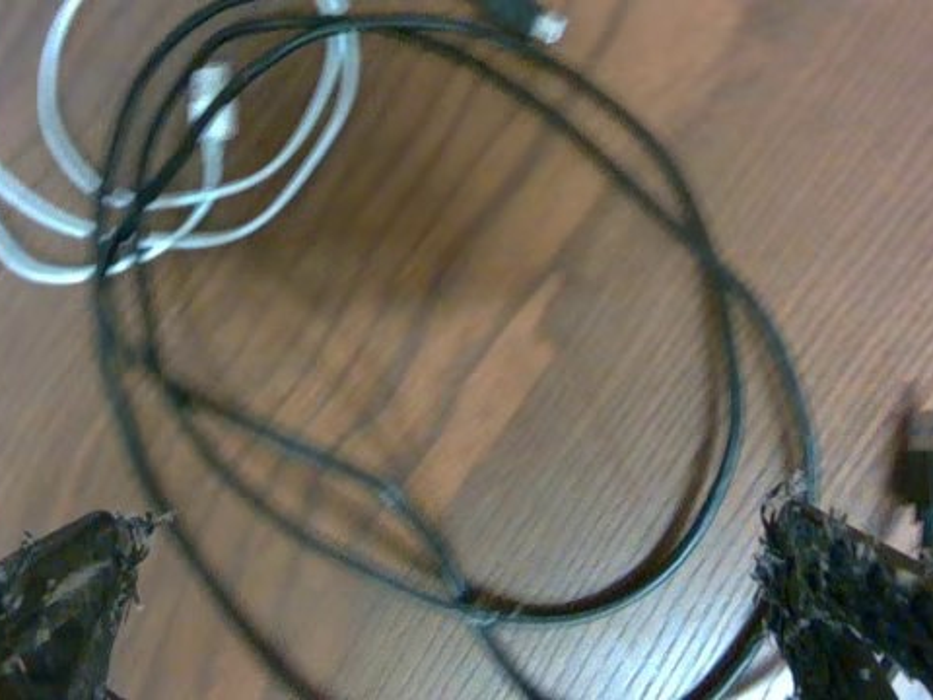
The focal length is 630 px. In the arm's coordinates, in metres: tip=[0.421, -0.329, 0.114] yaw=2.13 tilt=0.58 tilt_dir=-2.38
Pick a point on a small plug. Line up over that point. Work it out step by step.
Small plug: at (928, 479)
Where the gripper would land: (484, 500)
Error right in the image ~ 0.137 m
Error up in the image ~ 0.009 m
Image right, in the arm's axes = (cos(yaw), sin(yaw)) = (cos(2.13), sin(2.13)) = (-0.531, 0.848)
Image up, in the arm's axes = (-sin(yaw), cos(yaw)) = (-0.848, -0.531)
Move = error right * image right + error up * image up = 0.137 * (-0.531, 0.848) + 0.009 * (-0.848, -0.531) = (-0.080, 0.111) m
Goal = tip + move = (0.421, -0.329) + (-0.080, 0.111) = (0.341, -0.218) m
Length of the move = sqrt((-0.080)**2 + 0.111**2) = 0.137 m
Lined up already (within 0.02 m)? 0.137 >= 0.02, so no
